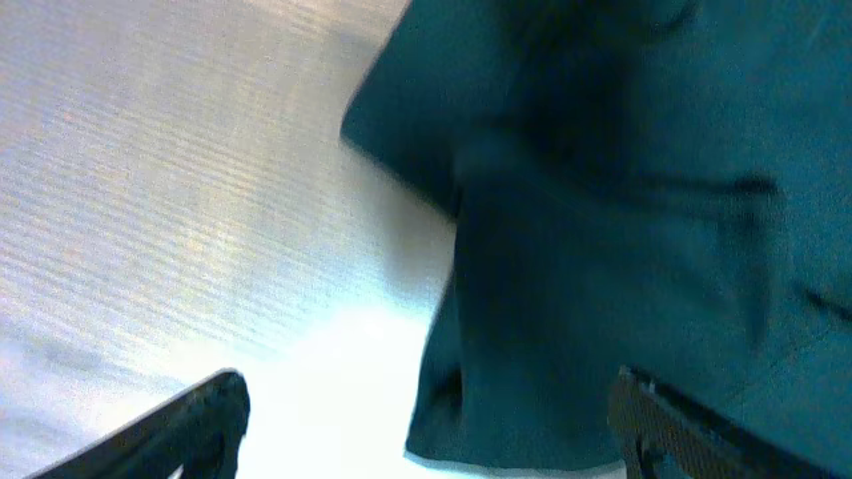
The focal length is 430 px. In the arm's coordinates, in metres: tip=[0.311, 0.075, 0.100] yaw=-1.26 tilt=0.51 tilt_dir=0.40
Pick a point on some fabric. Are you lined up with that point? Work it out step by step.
Fabric: pixel (652, 244)
Where the gripper would land: (438, 323)
Error right in the picture ≈ 0.100 m
Error up in the picture ≈ 0.038 m
Picture right, in the arm's axes = (cos(yaw), sin(yaw)) = (cos(-1.26), sin(-1.26)) = (0.306, -0.952)
Picture up, in the arm's axes = (-sin(yaw), cos(yaw)) = (0.952, 0.306)
Move = error right * picture right + error up * picture up = 0.100 * (0.306, -0.952) + 0.038 * (0.952, 0.306) = (0.067, -0.084) m
Goal = tip + move = (0.311, 0.075) + (0.067, -0.084) = (0.378, -0.009) m
Length of the move = sqrt(0.067^2 + (-0.084)^2) = 0.107 m
Lined up (within 0.02 m)? 0.107 >= 0.02, so no
